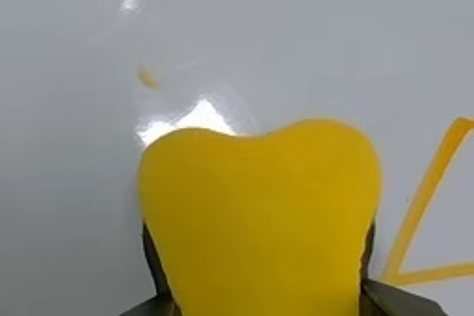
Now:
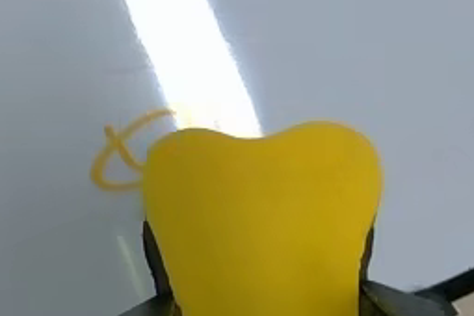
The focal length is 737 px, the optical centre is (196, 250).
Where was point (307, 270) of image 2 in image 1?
moved
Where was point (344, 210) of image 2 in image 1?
moved
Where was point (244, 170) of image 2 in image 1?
moved
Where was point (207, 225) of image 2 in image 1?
moved
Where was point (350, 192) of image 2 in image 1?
moved
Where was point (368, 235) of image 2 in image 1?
on the gripper
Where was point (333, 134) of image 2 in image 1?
moved
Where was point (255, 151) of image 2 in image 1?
moved
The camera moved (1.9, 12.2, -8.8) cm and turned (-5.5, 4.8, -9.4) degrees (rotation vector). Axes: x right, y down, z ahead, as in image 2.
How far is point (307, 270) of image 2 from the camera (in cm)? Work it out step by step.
Same point in image 1: it moved, so can't triangulate
Depth by eye ≈ 9.4 cm
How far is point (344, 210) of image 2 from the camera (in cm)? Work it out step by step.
Same point in image 1: it moved, so can't triangulate
Depth by eye ≈ 9.8 cm
